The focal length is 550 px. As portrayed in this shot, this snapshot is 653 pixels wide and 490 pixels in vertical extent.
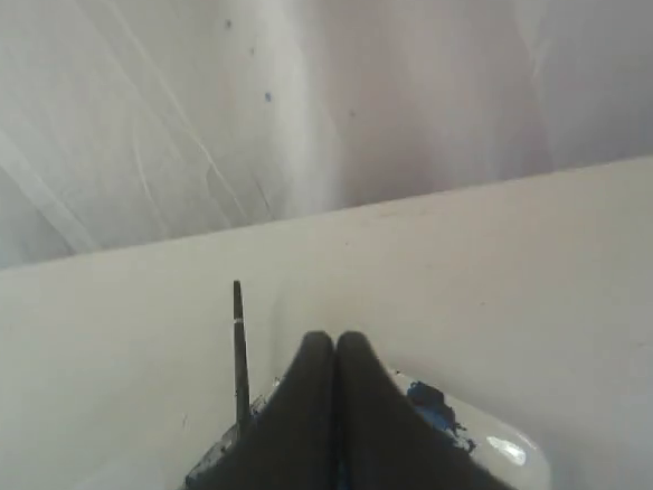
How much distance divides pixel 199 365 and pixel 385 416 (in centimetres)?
49.8

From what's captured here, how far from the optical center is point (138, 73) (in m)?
0.743

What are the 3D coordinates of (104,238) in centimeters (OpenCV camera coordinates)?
(-39.8, -1.1, 99.2)

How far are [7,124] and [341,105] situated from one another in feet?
1.819

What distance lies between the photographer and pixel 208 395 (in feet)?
1.697

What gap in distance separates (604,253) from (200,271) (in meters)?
0.449

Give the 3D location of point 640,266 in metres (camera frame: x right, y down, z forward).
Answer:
(0.257, 0.017, 0.461)

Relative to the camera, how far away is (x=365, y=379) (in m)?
0.095

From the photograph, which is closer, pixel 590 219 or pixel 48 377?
pixel 590 219

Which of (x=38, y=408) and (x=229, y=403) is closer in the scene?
(x=229, y=403)

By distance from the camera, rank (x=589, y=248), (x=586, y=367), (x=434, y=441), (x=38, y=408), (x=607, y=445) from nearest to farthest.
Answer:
(x=434, y=441)
(x=607, y=445)
(x=586, y=367)
(x=589, y=248)
(x=38, y=408)

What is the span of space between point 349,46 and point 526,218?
0.277 meters

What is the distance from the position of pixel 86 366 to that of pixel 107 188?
1.240 feet

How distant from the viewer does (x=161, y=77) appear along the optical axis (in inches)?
29.06

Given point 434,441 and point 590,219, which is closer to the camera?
point 434,441

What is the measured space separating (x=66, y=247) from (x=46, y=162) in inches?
7.75

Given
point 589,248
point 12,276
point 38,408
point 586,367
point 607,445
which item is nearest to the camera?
point 607,445

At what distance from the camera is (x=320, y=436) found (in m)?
0.080

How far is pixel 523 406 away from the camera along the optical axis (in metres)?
0.399

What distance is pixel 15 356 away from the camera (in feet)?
2.257

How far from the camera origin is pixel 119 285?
0.734 metres

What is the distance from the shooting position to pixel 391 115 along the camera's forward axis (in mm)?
675

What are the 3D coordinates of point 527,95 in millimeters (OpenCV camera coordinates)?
(226, -168, 622)
